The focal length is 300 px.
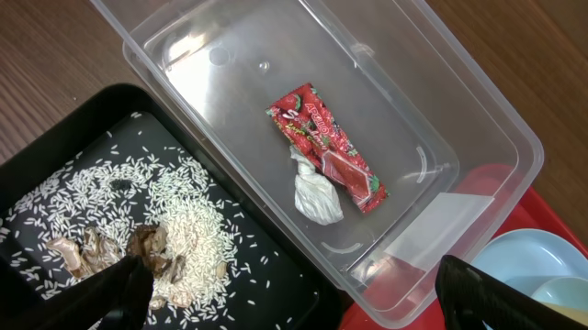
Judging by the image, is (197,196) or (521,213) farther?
(521,213)

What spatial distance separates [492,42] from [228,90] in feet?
1.080

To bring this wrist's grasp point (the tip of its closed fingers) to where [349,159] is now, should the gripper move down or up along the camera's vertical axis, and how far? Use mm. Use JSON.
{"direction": "up", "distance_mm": 39}

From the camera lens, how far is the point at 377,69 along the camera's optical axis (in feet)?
1.039

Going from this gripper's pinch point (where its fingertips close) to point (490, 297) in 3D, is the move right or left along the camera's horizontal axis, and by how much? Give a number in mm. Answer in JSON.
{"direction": "right", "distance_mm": 47}

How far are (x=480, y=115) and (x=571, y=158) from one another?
0.724 feet

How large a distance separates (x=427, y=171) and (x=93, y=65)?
13.58 inches

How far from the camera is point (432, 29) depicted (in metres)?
0.234

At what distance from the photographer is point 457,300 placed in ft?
0.274

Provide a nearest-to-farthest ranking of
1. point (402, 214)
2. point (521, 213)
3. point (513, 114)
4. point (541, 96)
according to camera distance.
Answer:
point (513, 114) → point (402, 214) → point (521, 213) → point (541, 96)

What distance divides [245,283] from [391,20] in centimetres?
26.6

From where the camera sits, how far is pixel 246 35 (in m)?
0.301

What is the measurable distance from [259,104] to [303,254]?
0.490ft

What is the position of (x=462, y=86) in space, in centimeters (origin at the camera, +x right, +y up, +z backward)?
(13.9, 6.5, -24.5)

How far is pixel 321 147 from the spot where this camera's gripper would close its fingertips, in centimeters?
19.2

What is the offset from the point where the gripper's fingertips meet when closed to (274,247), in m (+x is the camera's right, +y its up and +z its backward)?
(-0.018, -0.044, -0.185)

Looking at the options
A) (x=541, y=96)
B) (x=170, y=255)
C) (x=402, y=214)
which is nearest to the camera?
(x=170, y=255)

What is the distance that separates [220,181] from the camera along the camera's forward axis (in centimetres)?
27.8

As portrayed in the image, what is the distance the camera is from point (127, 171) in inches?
10.46

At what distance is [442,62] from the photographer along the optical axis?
0.803 feet

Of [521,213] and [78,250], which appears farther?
[521,213]

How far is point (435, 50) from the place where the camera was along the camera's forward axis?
24.3cm

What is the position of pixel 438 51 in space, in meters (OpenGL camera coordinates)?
(0.117, 0.093, -0.242)

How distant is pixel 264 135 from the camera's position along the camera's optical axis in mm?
291

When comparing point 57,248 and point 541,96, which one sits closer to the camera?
point 57,248

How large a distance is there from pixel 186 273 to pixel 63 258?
101 mm

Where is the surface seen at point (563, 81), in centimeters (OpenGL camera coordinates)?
(34.3, 10.8, -37.7)
